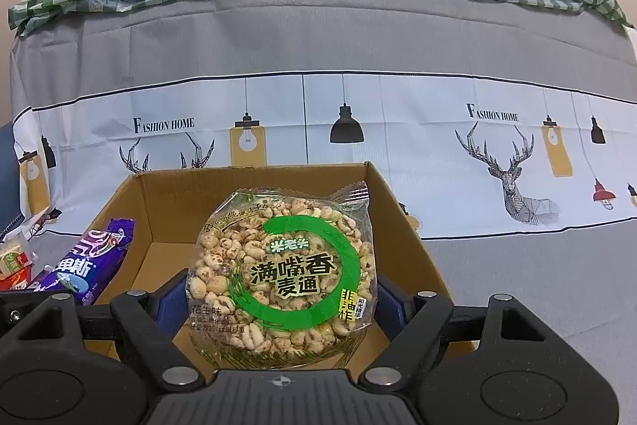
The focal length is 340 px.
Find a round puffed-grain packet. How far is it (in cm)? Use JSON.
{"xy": [281, 284], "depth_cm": 11.5}
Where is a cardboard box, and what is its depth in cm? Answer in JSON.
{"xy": [169, 205], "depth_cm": 40.0}
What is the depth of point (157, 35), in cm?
55.2
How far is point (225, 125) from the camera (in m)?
0.58
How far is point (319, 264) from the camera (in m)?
0.12
